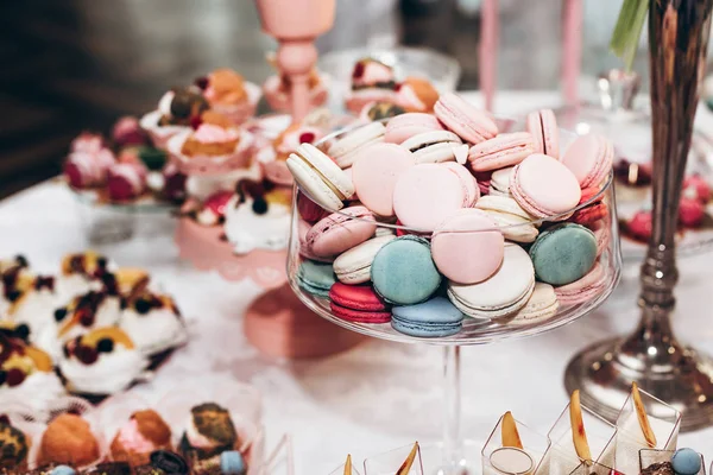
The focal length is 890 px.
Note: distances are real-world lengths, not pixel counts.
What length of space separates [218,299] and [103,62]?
3597 mm

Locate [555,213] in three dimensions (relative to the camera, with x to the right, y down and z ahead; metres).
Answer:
(0.18, -0.02, 0.81)

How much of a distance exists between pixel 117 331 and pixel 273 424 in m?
0.25

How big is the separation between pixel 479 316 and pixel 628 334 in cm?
54

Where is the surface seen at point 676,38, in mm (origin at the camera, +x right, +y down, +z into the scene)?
(361, -224, 1005)

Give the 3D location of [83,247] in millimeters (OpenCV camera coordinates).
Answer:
(-490, 18, 1601)

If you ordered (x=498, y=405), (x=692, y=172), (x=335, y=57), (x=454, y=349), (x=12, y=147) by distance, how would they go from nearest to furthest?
1. (x=454, y=349)
2. (x=498, y=405)
3. (x=692, y=172)
4. (x=335, y=57)
5. (x=12, y=147)

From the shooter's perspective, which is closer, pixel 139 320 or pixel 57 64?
pixel 139 320

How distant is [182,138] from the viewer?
4.30 feet

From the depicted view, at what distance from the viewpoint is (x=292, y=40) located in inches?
51.8

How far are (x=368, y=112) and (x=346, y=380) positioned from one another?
0.37 metres

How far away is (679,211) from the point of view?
1219 millimetres

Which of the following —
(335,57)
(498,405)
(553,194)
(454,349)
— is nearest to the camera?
(553,194)

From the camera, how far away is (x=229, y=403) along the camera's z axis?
1116mm

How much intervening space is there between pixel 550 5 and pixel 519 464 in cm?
312

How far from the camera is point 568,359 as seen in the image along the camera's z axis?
1.25 metres

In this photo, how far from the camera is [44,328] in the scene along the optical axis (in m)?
1.24

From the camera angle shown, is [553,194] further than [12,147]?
No

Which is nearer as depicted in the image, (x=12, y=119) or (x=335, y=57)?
(x=335, y=57)

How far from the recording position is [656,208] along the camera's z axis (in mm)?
1104

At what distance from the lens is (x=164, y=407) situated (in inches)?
43.1

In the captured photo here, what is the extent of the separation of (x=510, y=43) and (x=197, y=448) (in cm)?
291

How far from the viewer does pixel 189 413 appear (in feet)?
3.52
